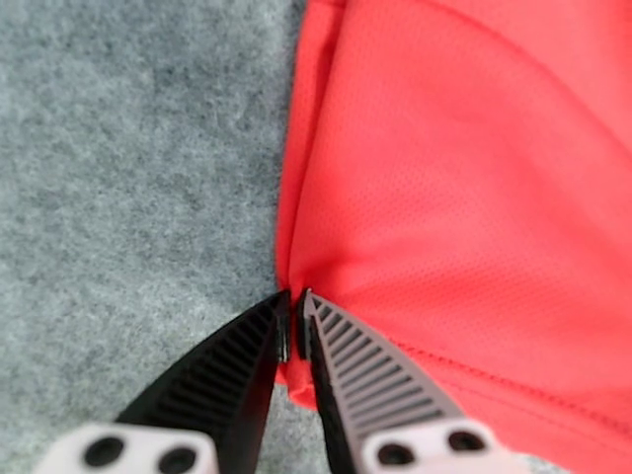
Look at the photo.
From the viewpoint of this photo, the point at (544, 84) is 12 cm away.
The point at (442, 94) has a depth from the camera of 13 cm.
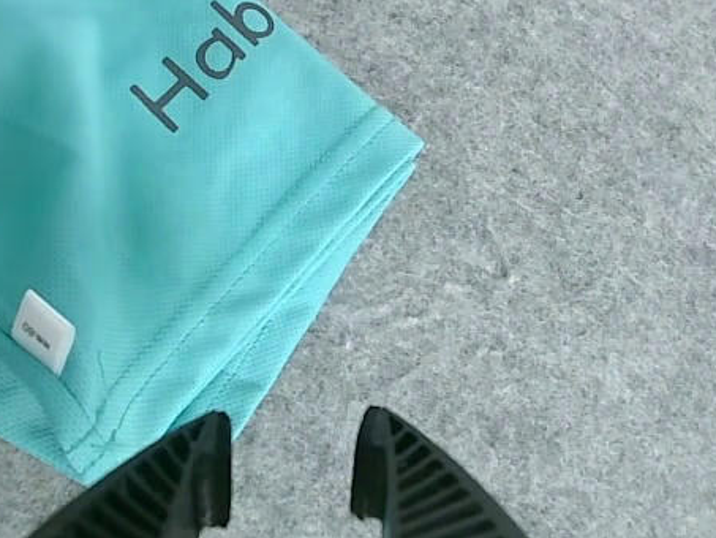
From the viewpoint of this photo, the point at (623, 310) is 27 cm away.
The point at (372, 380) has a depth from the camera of 22 cm.
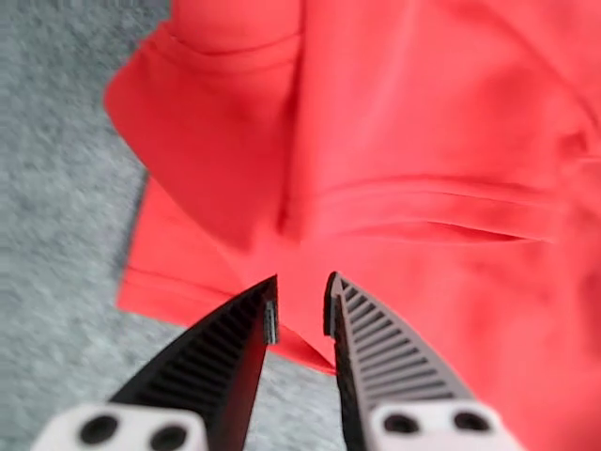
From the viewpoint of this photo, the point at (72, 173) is 16 cm away.
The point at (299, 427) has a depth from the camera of 19 cm.
